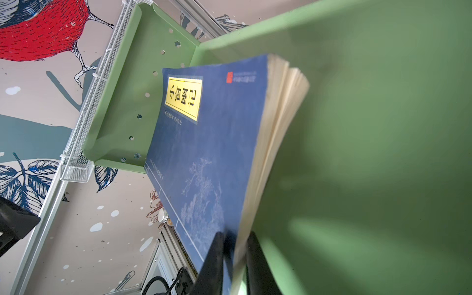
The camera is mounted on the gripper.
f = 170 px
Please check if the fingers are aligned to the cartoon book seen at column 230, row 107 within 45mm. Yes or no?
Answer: no
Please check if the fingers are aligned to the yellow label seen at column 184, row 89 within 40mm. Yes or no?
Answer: no
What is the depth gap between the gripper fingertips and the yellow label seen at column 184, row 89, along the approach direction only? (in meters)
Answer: Looks like 0.111m.
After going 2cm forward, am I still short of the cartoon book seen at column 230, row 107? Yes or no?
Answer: yes
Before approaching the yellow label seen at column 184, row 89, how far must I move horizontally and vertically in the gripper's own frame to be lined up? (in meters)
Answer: You'd move 0.049m left and 0.059m up.
